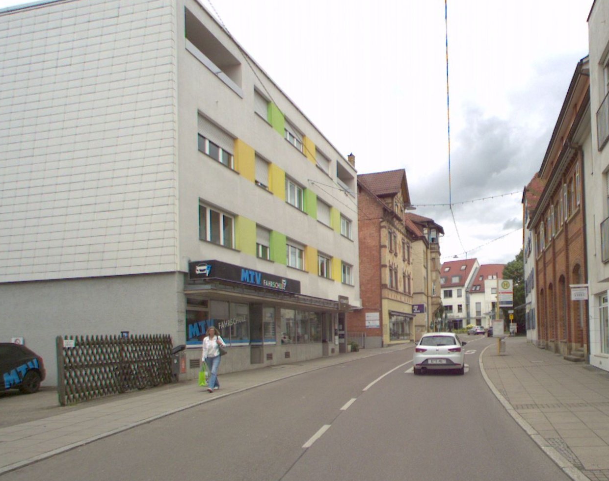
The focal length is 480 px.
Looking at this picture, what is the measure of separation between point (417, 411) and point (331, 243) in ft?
67.1

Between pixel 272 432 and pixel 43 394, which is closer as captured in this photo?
pixel 272 432

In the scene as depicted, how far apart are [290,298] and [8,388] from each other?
1139cm

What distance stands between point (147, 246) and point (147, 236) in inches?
13.0

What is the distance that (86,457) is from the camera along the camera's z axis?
6.56 m

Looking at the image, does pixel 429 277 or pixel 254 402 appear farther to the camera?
pixel 429 277

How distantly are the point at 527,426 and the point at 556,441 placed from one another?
112cm

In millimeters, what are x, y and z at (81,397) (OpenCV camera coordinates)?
(-5060, 3675, 11954)

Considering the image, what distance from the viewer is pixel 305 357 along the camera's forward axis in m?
24.2

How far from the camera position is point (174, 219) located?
53.5 feet

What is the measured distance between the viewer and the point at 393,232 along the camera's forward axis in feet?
139

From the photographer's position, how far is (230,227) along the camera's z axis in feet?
65.4

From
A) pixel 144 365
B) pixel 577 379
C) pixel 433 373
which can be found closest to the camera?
pixel 577 379

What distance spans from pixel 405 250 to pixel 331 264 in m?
19.2

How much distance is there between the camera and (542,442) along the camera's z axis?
571cm

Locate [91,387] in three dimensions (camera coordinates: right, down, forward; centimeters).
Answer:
(-496, 354, 1228)

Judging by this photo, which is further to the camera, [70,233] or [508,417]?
[70,233]

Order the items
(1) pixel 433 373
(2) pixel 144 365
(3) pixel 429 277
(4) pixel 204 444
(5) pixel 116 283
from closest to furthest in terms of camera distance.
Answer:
(4) pixel 204 444
(2) pixel 144 365
(1) pixel 433 373
(5) pixel 116 283
(3) pixel 429 277

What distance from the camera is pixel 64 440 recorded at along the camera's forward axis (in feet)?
24.8

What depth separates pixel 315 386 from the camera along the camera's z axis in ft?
42.5

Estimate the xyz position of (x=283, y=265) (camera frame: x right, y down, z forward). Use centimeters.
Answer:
(-79, 115, 2288)

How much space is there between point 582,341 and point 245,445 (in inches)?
650

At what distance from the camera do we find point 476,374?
1455cm
